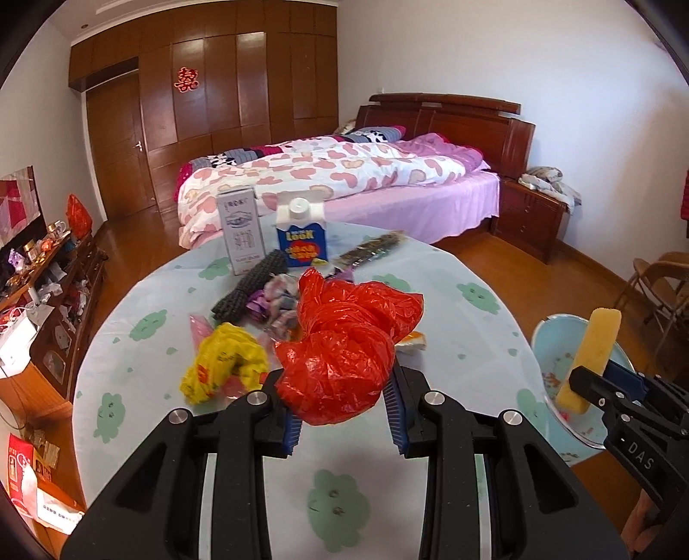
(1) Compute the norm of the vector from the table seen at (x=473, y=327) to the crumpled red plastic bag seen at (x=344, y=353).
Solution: About 9.5 in.
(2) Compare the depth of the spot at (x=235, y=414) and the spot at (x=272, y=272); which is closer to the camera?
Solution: The spot at (x=235, y=414).
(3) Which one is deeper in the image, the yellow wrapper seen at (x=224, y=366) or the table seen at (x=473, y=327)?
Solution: The table.
